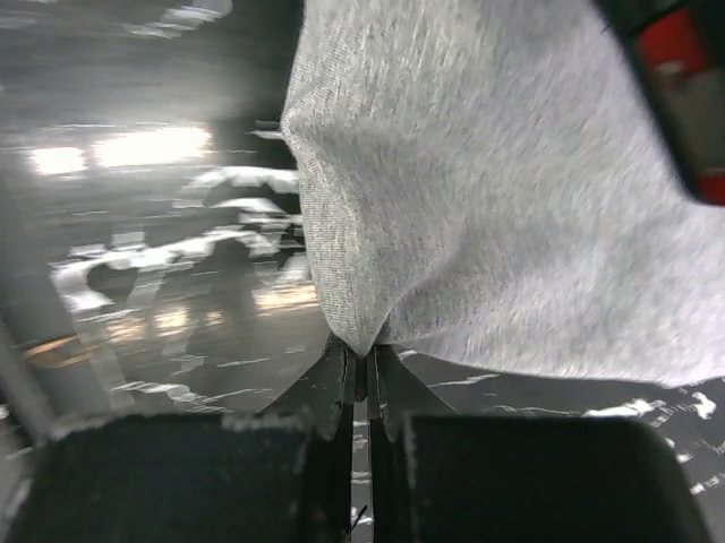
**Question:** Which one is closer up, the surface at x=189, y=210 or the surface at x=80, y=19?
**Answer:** Out of the surface at x=189, y=210 and the surface at x=80, y=19, closest to the camera is the surface at x=80, y=19.

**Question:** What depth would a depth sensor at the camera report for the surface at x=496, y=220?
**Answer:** Relative to the camera, the surface at x=496, y=220 sits at a depth of 5.9 inches.

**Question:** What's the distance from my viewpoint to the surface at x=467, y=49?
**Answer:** The z-distance from the camera to the surface at x=467, y=49 is 4.9 inches.

